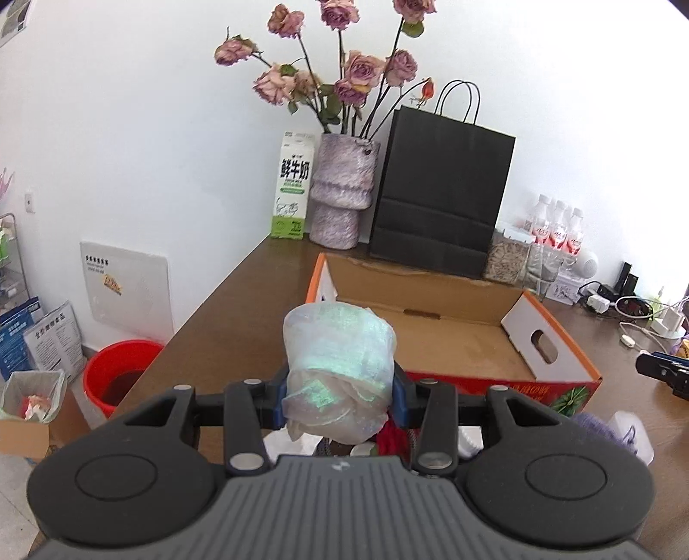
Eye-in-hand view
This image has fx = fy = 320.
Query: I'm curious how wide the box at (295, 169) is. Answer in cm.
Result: 6.9
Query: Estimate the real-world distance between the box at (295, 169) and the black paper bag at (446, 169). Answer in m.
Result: 0.309
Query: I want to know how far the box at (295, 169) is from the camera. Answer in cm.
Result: 63.3
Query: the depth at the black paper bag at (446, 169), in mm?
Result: 594
